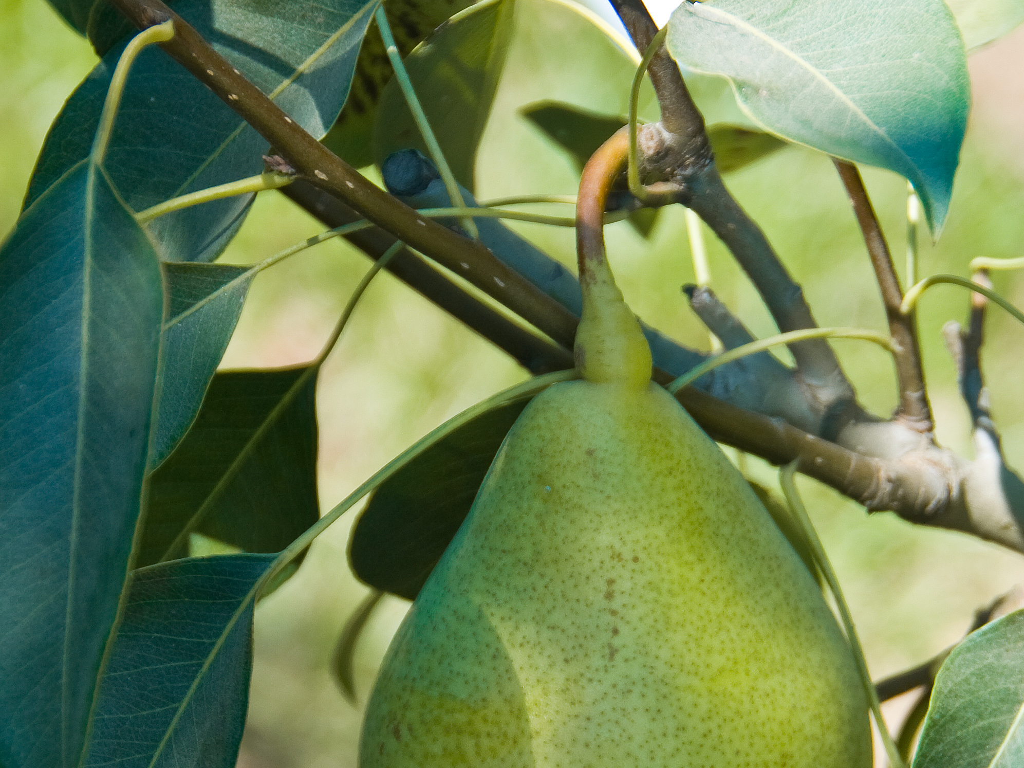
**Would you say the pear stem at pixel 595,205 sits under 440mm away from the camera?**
yes

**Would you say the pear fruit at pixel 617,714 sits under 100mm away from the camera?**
no

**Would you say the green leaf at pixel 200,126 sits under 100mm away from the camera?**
no

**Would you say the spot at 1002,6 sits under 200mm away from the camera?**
no

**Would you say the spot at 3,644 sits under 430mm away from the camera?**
yes

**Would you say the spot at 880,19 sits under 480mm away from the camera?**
yes

